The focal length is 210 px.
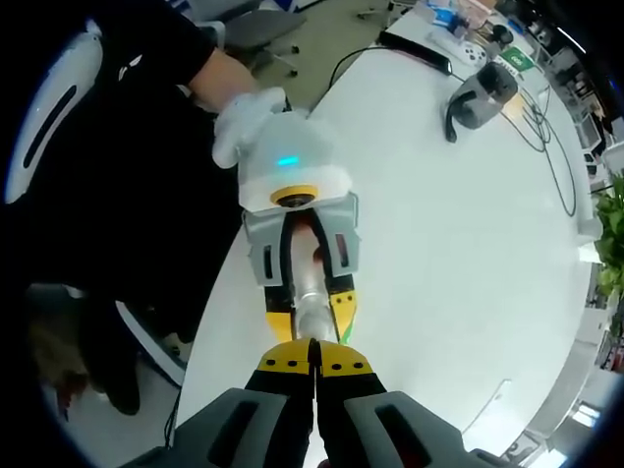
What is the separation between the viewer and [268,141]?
102 millimetres

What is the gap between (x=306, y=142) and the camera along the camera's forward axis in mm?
102

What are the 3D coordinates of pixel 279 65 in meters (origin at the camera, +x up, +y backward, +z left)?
(1.218, -1.128, 0.249)

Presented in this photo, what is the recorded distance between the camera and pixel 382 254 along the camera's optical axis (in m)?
0.23

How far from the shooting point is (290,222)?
172 millimetres

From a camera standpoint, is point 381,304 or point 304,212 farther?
point 381,304

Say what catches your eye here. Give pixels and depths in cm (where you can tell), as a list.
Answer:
- table (440, 224): 23.8 cm
- bottle (307, 293)

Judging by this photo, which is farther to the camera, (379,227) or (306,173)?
(379,227)

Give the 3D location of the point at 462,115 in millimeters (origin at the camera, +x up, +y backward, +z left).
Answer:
(201, -237, -245)

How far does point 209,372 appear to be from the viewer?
21.8 cm

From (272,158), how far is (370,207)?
0.17m

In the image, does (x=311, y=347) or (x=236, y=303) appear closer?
(x=311, y=347)

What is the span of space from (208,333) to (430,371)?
0.32 m

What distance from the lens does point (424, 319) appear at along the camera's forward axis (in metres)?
0.23

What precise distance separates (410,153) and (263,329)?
29.5 centimetres

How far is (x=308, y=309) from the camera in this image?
0.544 feet

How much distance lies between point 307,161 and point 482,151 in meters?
0.35

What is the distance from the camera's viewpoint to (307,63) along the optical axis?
44.63 inches
